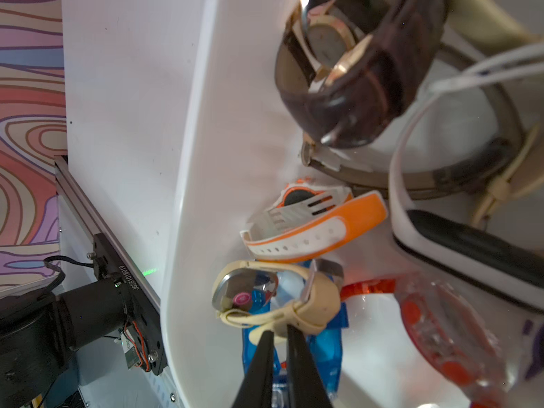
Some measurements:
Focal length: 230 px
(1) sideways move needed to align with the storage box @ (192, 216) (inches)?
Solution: left by 1.9 in
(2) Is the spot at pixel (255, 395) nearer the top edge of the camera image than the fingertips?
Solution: no
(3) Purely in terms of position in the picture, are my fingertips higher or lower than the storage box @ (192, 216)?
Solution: lower
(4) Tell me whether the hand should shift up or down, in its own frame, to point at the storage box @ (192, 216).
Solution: up
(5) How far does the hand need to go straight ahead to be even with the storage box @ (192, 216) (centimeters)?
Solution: about 4.0 cm
